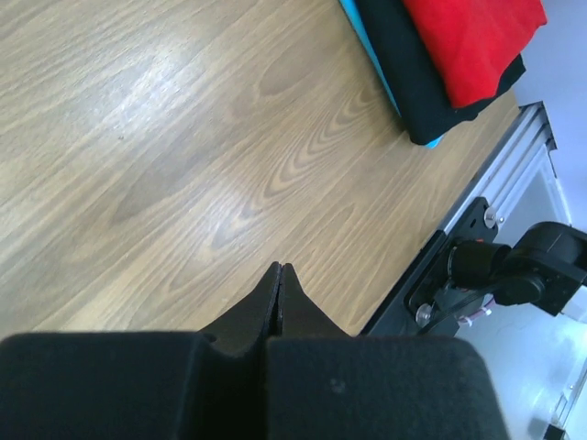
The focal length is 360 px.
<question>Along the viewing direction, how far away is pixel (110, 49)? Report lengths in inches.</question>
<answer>approximately 9.6 inches</answer>
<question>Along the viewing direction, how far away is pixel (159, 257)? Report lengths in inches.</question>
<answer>approximately 10.7 inches</answer>
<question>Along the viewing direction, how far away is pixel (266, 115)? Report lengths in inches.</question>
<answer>approximately 12.3 inches</answer>
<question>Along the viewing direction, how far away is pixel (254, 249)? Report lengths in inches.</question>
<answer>approximately 12.4 inches</answer>
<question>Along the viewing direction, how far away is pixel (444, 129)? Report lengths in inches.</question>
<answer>approximately 14.2 inches</answer>
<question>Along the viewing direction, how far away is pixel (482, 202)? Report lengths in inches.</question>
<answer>approximately 19.3 inches</answer>
